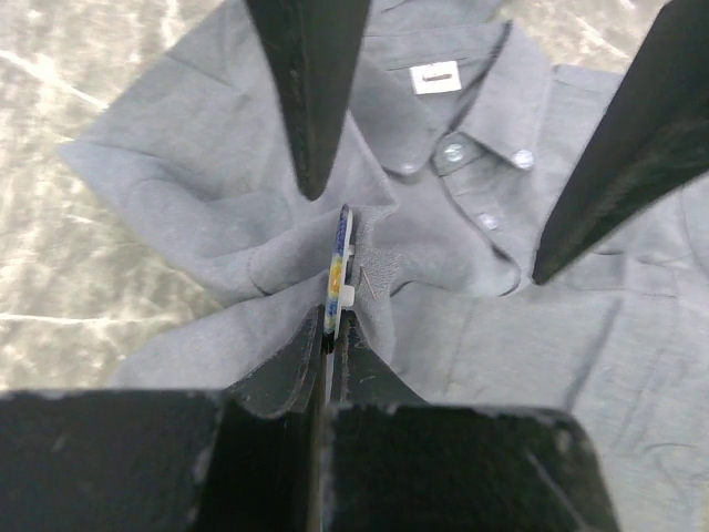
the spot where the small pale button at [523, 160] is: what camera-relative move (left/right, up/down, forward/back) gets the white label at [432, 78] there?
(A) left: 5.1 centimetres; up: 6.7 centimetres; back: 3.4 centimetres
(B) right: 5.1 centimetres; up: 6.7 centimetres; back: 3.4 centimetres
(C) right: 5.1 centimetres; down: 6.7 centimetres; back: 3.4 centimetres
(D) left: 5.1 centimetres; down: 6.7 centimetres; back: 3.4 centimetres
C
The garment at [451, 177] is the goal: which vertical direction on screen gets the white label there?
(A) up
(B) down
B
